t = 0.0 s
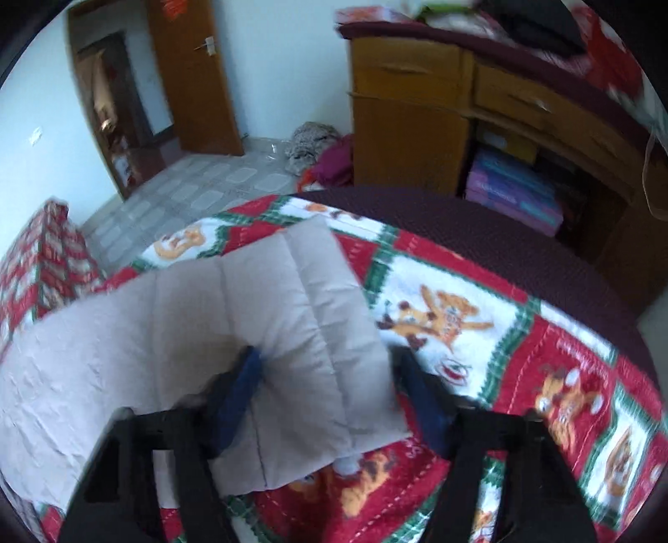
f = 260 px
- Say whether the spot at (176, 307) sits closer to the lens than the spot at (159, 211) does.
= yep
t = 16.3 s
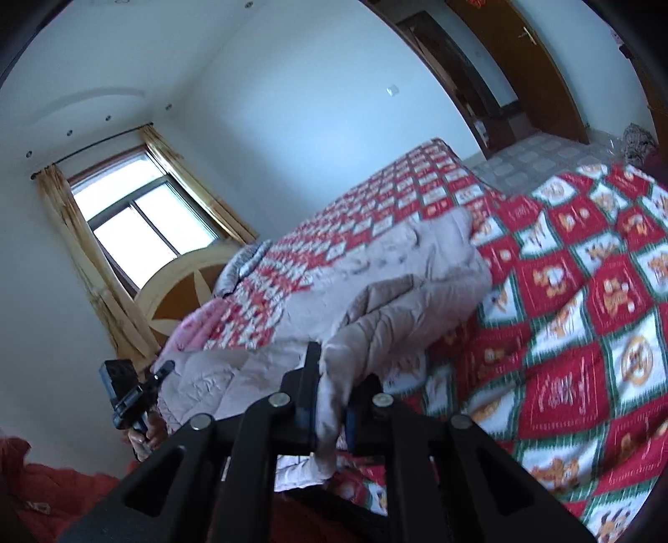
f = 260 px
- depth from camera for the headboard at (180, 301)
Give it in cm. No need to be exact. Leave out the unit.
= 157
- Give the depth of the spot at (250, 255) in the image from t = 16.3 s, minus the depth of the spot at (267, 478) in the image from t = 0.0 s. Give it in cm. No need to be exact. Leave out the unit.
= 178
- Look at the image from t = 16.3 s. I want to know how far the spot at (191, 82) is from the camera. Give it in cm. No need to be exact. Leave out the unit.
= 182
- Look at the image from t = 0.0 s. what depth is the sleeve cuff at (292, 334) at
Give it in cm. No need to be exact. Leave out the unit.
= 11
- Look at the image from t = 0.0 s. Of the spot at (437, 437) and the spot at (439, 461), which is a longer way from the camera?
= spot at (439, 461)
